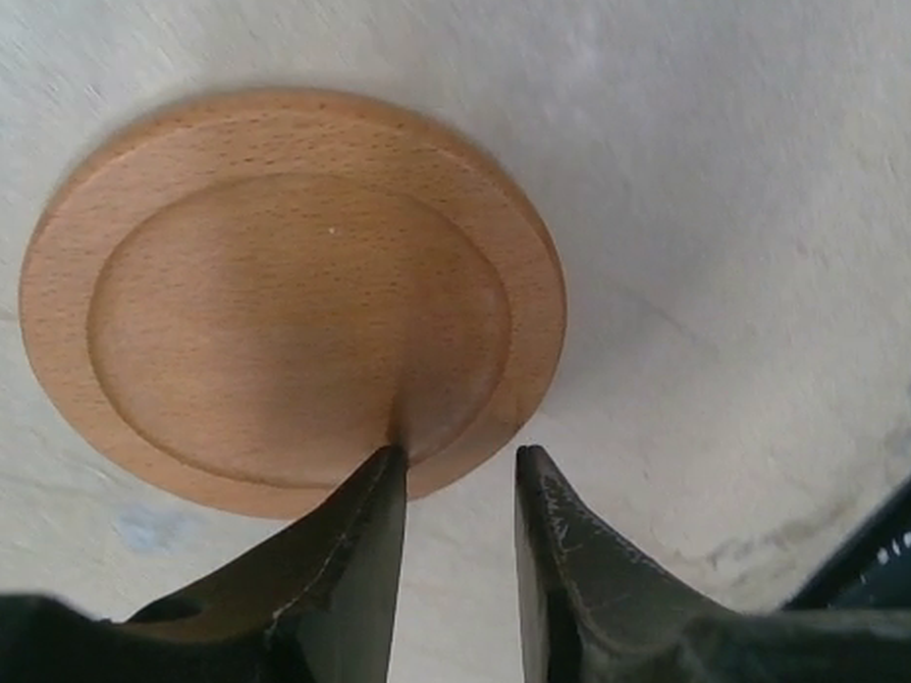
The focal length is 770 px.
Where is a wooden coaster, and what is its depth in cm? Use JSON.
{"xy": [281, 283], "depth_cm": 12.1}
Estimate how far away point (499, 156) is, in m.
0.12
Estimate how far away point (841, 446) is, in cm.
18.4
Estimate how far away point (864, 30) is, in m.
0.12
